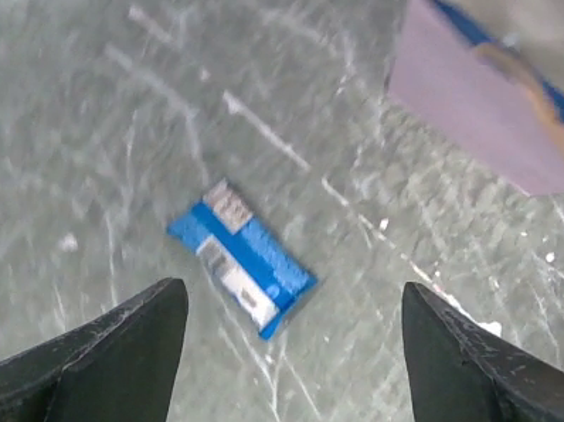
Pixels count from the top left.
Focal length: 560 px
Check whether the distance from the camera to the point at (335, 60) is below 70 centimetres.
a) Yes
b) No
a) Yes
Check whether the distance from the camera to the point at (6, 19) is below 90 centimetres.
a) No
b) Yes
b) Yes
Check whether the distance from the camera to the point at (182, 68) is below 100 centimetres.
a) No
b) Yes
b) Yes
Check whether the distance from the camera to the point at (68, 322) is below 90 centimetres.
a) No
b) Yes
b) Yes
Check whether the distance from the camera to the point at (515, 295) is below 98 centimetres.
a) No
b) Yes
b) Yes
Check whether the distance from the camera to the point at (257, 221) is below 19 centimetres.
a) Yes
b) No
b) No
